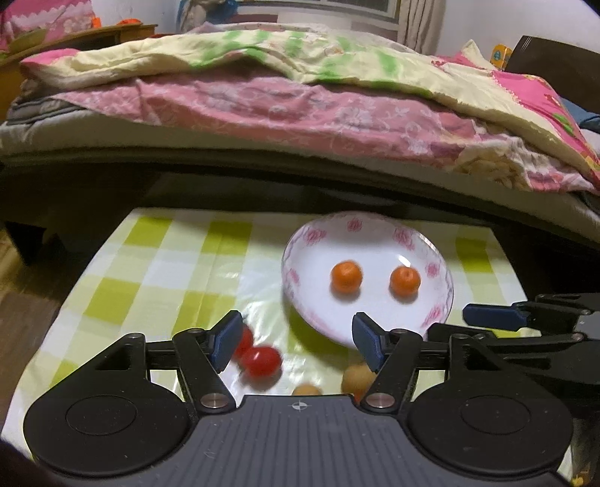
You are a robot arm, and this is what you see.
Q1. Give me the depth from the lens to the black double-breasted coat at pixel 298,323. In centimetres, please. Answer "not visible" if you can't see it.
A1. not visible

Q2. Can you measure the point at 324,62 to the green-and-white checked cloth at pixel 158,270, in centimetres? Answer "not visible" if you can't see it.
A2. 34.9

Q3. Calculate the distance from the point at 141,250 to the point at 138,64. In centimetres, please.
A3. 27.0

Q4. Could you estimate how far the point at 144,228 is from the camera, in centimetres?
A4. 33.4

